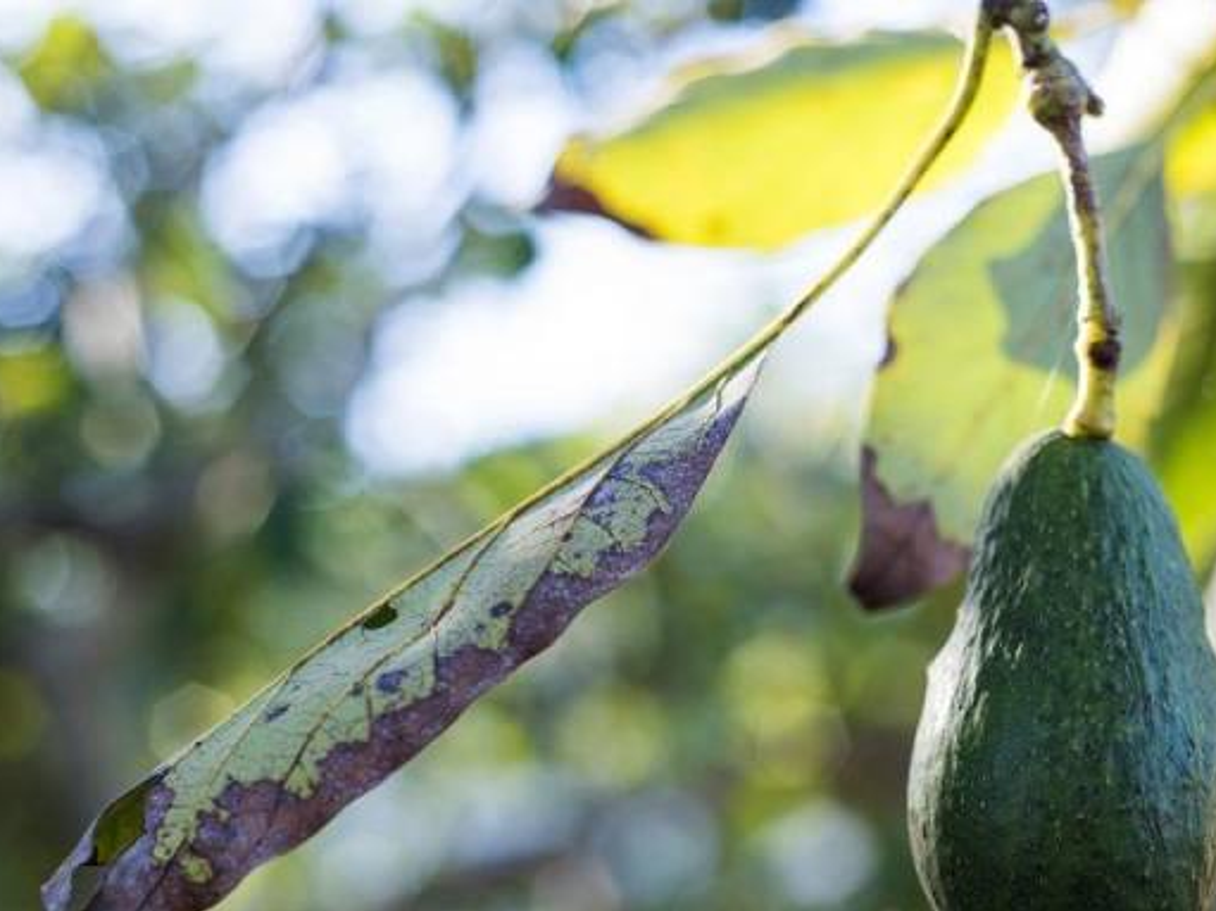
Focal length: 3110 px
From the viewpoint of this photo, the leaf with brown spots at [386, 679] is 562 millimetres away.
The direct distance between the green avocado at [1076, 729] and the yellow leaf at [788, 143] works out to 261 millimetres.
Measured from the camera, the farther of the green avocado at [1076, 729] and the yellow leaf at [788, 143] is the yellow leaf.
